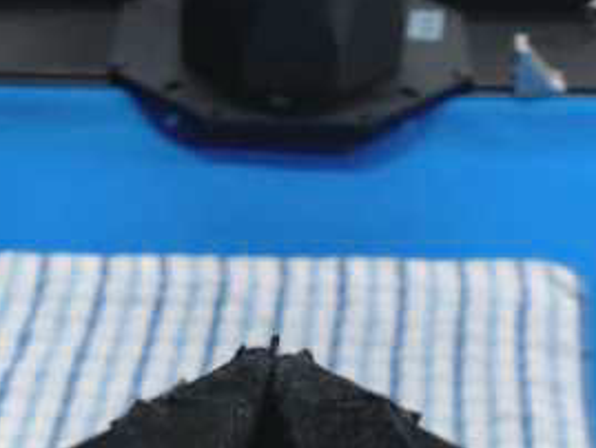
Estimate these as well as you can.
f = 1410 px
The towel @ (461, 349) is how far from the camera? (Unit: centimeters) Answer: 59.1 centimetres or so.
is the surface at (284, 236) closer than 97 centimetres to the camera
True or false? Answer: True
Given the surface at (329, 94) and the surface at (521, 426), return the one closer to the camera. Answer: The surface at (521, 426) is nearer the lens.
